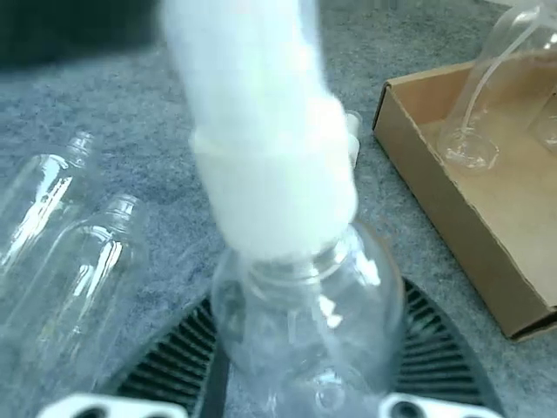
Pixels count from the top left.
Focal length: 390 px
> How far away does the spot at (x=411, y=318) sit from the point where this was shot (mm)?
about 98 millimetres
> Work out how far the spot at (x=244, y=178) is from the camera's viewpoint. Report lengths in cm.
about 6.9 centimetres
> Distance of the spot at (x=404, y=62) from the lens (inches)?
about 12.5 inches
